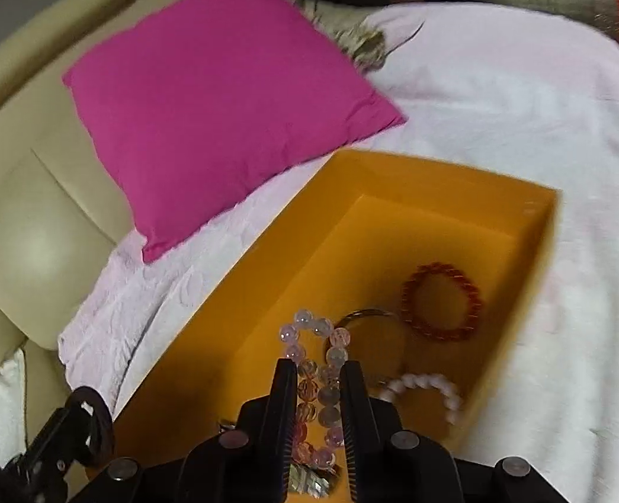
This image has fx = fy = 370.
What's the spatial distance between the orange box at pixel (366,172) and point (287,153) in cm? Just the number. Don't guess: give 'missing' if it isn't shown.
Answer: 14.0
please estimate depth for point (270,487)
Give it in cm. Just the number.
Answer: 6.2
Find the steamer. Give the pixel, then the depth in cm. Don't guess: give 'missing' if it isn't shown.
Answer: missing
